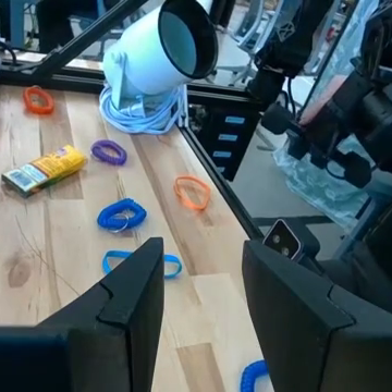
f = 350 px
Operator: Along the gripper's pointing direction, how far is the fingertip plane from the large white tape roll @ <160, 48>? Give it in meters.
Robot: 0.396 m
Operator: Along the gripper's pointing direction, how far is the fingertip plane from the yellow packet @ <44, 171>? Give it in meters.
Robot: 0.290 m
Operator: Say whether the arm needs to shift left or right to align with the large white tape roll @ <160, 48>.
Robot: left
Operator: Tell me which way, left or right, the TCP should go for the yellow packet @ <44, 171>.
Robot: left
